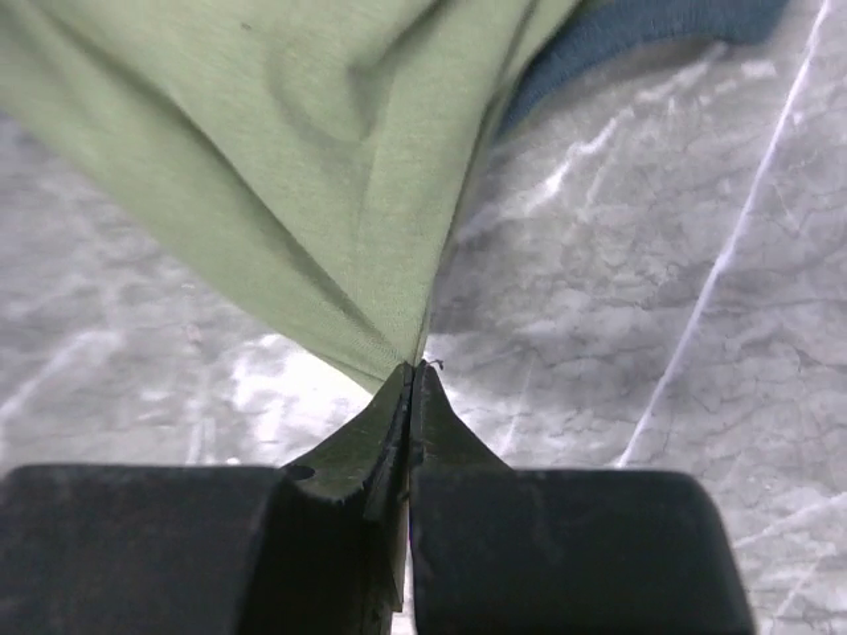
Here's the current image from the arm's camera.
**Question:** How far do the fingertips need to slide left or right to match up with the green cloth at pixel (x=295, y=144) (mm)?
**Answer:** 42 mm to the left, more or less.

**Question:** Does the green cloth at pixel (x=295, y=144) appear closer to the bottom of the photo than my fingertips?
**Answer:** No.

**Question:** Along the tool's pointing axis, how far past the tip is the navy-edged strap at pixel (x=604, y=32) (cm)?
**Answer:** Roughly 7.8 cm ahead of the tips.

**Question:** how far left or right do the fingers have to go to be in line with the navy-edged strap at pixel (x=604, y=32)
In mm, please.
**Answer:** Approximately 54 mm to the right.

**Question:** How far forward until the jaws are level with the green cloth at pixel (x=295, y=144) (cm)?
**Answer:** 7.3 cm along the approach axis.

